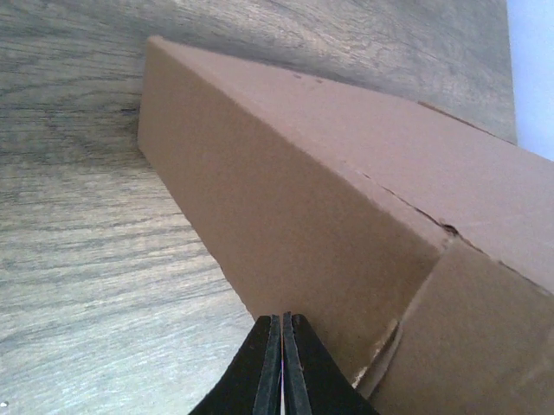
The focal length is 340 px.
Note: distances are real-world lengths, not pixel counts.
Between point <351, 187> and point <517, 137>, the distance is 72.3 centimetres.
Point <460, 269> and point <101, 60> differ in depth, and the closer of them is point <460, 269>.
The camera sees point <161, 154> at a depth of 17.1 centimetres.
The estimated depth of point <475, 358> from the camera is 6.1 centimetres.
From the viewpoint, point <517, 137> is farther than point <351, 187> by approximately 56.2 centimetres.
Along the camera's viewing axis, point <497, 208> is 9.1 centimetres out.
